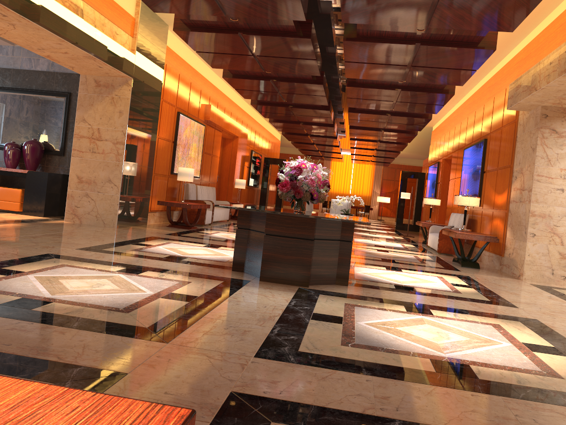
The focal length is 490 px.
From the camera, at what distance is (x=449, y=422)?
2.16 meters

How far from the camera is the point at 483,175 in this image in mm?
10443

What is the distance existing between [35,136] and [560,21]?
986cm

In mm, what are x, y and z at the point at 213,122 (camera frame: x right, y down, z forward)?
(-1962, -1971, 13744)

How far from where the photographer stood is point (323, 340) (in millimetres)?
3217

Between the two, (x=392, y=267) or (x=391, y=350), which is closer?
(x=391, y=350)

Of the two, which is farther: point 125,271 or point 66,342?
point 125,271

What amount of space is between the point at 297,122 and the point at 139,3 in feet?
25.8

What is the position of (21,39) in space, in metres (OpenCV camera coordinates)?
(-3.75, -2.20, 7.01)

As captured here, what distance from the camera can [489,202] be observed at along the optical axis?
383 inches

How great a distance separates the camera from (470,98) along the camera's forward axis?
1266 cm

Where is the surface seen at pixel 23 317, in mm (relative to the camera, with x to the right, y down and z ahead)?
(-1593, 763, 3006)

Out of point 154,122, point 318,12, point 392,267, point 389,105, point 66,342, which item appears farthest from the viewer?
point 389,105

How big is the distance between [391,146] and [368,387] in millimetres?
17369

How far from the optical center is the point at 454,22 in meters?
6.11

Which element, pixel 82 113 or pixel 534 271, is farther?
pixel 82 113

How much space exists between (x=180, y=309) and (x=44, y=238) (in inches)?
150

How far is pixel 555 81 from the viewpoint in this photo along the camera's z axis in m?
6.24

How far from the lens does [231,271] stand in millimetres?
5493

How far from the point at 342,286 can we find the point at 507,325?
1.70 meters

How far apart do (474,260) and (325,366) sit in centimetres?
682

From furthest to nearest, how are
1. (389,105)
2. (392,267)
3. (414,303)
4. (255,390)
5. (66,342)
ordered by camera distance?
(389,105) → (392,267) → (414,303) → (66,342) → (255,390)

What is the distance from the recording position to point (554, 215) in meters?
7.55
